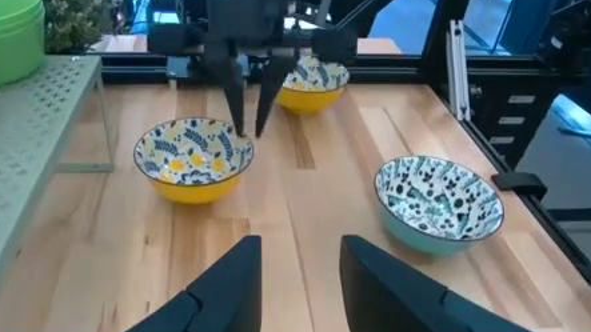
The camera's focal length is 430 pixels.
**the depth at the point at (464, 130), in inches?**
24.9

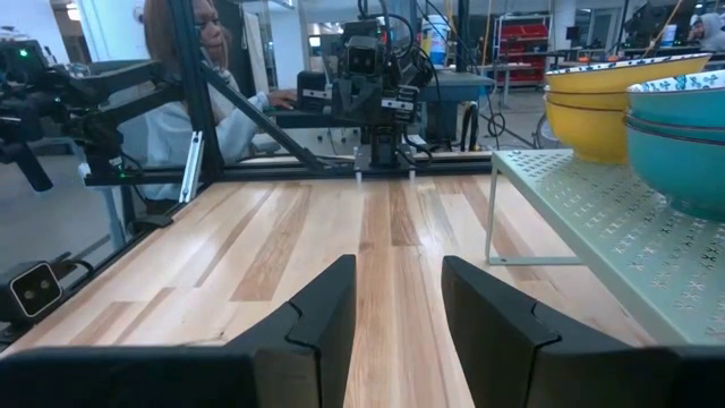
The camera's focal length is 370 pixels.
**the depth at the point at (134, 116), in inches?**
29.6

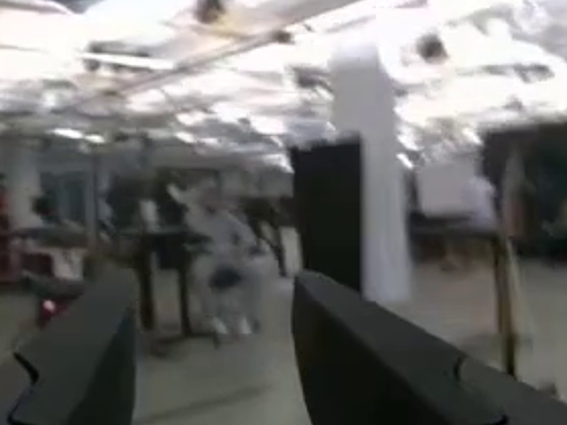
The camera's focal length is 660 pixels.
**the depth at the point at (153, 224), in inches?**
208.8

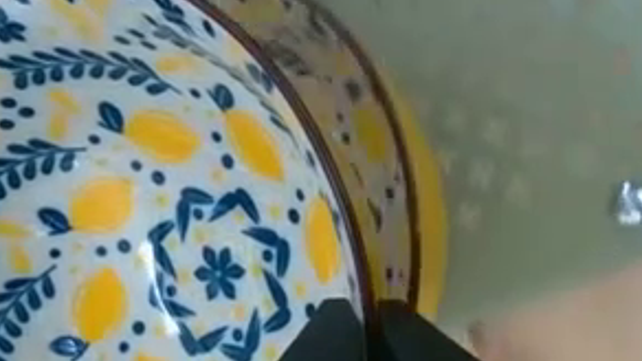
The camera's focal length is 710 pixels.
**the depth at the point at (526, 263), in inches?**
6.8

